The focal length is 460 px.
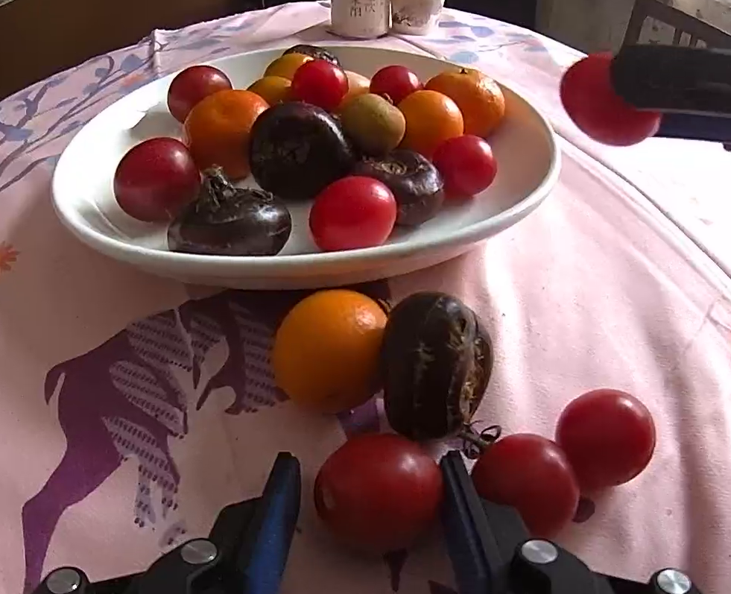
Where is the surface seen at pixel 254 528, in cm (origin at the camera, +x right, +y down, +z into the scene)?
(-2.3, 4.7, 8.4)

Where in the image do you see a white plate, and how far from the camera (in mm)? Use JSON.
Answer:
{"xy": [299, 275], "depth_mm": 135}

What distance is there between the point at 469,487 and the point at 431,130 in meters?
0.165

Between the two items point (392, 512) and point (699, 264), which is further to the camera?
point (699, 264)

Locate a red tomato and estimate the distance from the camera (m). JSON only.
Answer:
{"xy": [601, 101], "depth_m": 0.107}

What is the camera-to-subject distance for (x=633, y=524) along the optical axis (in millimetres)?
109

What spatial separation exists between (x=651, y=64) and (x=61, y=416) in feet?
0.694

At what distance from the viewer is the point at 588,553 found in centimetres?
10.4

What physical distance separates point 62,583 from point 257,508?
0.153 feet

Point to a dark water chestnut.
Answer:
(434, 376)

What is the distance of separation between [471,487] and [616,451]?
45 mm

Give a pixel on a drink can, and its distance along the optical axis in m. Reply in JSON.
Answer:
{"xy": [360, 1], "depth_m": 0.418}

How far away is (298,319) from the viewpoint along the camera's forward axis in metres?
0.125

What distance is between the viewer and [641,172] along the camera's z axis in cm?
25.7

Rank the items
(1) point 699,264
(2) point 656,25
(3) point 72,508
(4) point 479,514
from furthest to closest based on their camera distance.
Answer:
(2) point 656,25 → (1) point 699,264 → (3) point 72,508 → (4) point 479,514

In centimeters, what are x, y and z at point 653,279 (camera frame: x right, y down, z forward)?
(13.5, -1.2, 18.5)

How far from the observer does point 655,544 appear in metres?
0.103

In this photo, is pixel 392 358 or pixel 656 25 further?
pixel 656 25

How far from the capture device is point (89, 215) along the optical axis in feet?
0.556

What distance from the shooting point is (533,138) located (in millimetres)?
219

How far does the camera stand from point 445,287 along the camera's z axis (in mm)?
174
